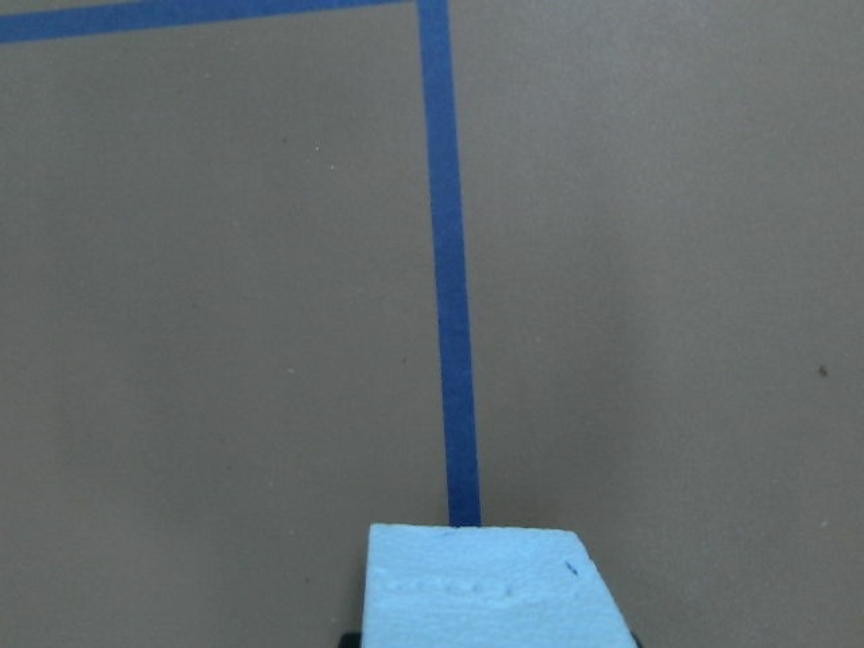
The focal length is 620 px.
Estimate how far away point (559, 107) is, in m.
0.202
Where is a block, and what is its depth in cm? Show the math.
Pixel: (446, 587)
Edge pixels: (366, 586), (605, 586)
Apparent size = 605 - 366 = 239 px
Real size: about 5.6 cm
Depth = focal length * real size / apparent size = 620 * 5.6 / 239 = 14.5 cm
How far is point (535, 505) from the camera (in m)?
0.197
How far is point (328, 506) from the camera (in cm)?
20.0
